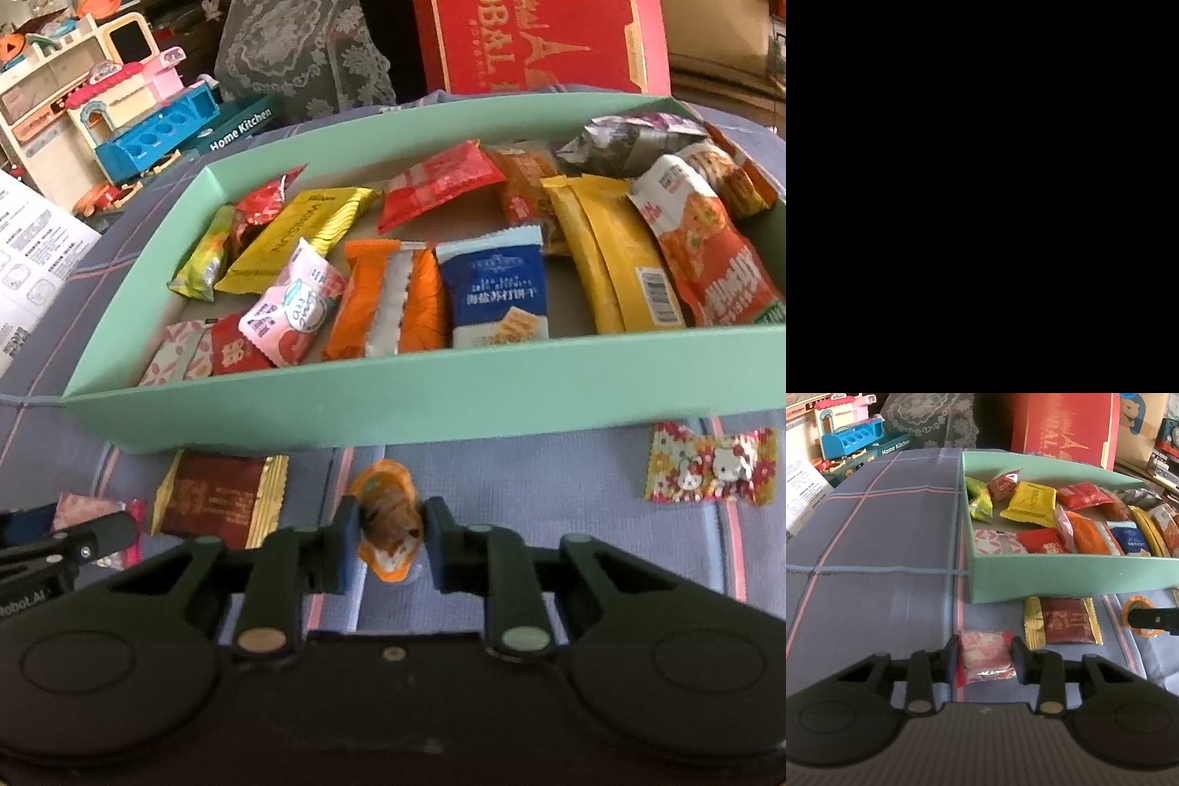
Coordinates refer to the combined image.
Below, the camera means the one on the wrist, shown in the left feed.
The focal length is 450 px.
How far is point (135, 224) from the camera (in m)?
0.441
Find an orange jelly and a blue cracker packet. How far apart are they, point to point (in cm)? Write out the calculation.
Orange jelly: at (389, 520), depth ≈ 13.5 cm
Blue cracker packet: at (496, 291), depth ≈ 19.6 cm
Difference across the image ≈ 9.9 cm
Depth difference = 19.6 - 13.5 = 6.1 cm
Straight-line distance = √(difference across the image² + depth difference²) = √(9.9² + 6.1²) = 11.6 cm
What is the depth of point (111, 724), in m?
0.034
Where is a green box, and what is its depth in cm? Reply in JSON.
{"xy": [436, 412], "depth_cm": 17.1}
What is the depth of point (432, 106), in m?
0.275
